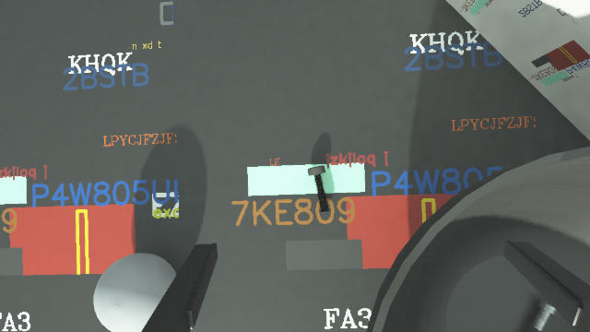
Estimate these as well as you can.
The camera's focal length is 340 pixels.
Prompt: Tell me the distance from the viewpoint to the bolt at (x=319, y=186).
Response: 0.185 m

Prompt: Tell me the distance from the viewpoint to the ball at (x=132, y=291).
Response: 0.159 m

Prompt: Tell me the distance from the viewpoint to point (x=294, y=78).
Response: 0.194 m

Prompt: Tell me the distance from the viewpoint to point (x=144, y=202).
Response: 0.198 m

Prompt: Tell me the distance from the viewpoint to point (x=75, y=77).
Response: 0.203 m

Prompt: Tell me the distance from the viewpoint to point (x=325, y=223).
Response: 0.191 m

